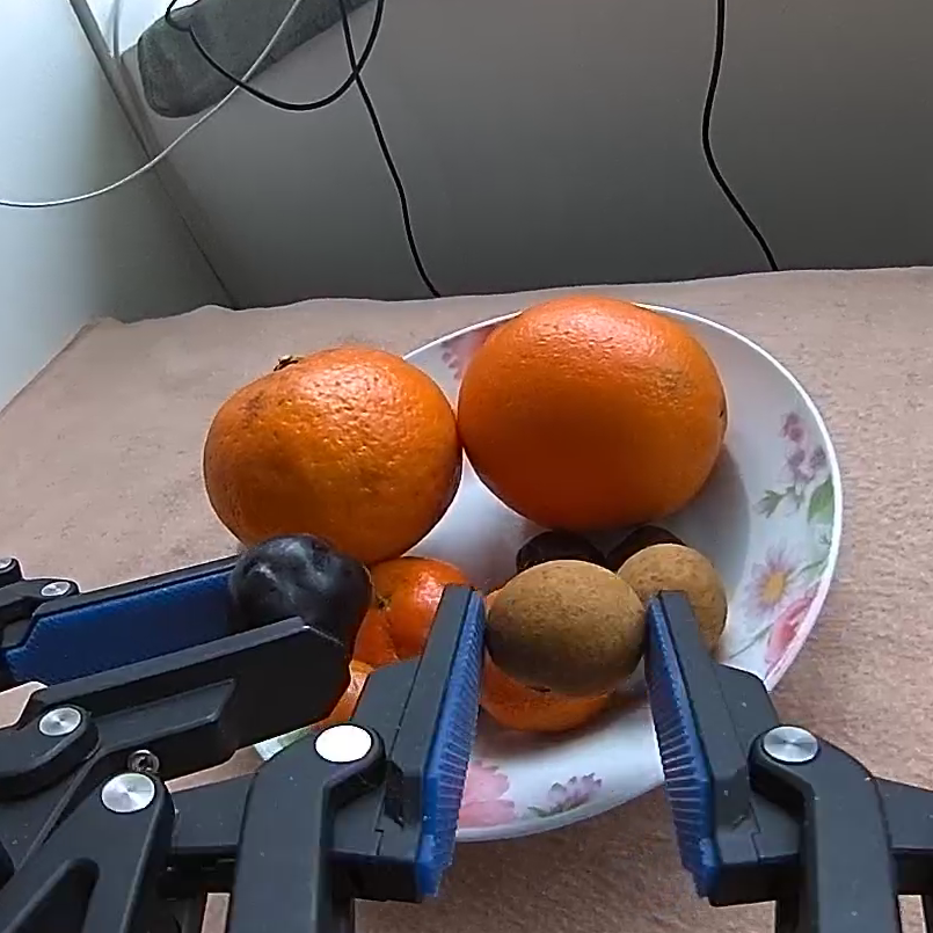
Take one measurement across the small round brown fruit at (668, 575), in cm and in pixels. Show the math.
Actual size ≈ 2.3 cm
Opposite edges: (637, 554), (726, 614)
Apparent size = √((726 - 637)² + (614 - 554)²) = 107 px
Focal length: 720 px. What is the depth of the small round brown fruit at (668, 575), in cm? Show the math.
Depth = focal length · actual size / apparent size = 720 · 2.3 / 107 = 15.5 cm
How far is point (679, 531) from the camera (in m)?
0.189
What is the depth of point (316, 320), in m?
0.363
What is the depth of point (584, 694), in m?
0.113
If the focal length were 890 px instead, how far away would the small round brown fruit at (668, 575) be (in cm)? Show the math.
Depth = focal length · actual size / apparent size = 890 · 2.3 / 107 = 19.1 cm
